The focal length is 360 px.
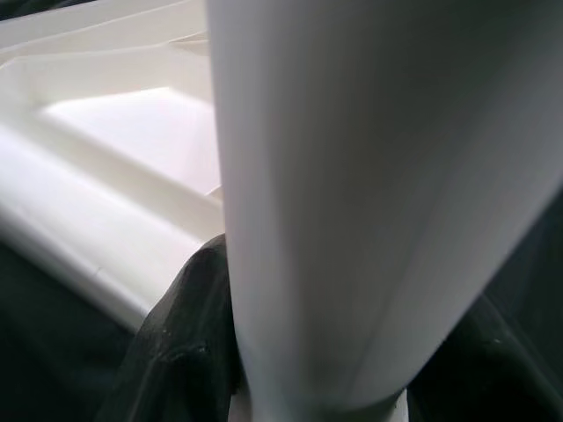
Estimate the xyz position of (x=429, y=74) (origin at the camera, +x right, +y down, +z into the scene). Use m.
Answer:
(0.019, -0.017, 0.046)

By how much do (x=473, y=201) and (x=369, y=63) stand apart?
0.03 metres

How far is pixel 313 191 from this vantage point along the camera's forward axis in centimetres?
5.7

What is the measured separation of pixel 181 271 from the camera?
0.07 meters

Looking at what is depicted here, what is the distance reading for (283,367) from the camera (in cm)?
5.9

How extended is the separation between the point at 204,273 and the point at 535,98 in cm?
5.8

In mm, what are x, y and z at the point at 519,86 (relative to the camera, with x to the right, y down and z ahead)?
(31, -16, 47)

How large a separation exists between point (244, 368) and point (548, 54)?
0.220 ft

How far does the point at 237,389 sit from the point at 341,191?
0.04 meters

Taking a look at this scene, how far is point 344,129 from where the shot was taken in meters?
0.05

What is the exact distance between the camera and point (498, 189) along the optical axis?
2.16 inches

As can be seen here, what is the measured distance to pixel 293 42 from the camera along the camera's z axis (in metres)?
0.05

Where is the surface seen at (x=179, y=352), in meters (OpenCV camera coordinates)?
(-0.016, 0.023, 0.055)

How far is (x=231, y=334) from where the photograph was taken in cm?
6.3

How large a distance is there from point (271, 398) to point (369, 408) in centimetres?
1.7

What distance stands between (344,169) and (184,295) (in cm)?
3.5

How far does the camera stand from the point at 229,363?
0.201 feet

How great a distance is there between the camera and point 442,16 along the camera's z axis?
4.4 centimetres
